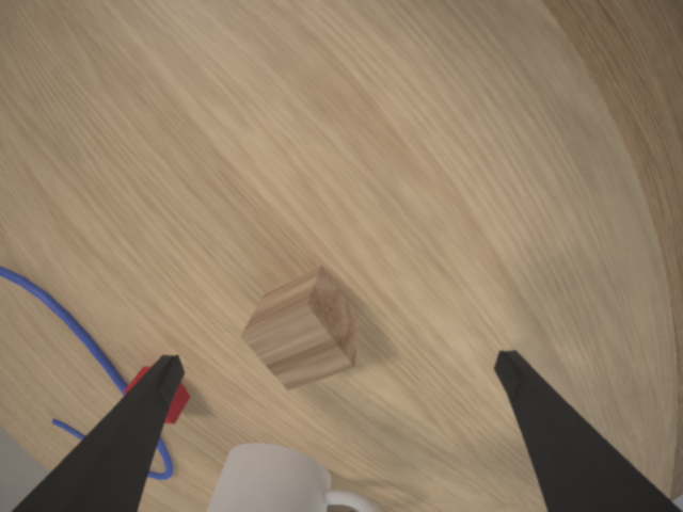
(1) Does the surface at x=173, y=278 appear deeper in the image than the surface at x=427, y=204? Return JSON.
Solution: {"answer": true}
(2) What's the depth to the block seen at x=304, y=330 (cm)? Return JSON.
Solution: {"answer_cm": 10.3}
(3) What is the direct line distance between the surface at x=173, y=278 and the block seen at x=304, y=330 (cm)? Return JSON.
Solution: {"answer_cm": 7.0}
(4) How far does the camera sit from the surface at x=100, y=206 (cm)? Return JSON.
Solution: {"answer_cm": 12.4}
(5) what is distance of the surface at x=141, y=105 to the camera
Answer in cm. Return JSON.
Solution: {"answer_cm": 10.5}
